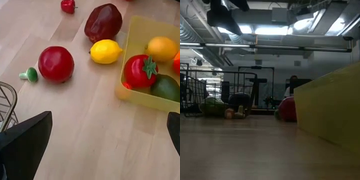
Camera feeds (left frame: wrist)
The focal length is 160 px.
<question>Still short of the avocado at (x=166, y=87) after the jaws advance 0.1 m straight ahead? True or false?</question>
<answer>True</answer>
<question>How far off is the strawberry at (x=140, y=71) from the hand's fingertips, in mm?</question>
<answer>219 mm</answer>
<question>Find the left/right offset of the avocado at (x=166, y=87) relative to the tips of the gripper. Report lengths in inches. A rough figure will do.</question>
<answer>5 in to the right</answer>
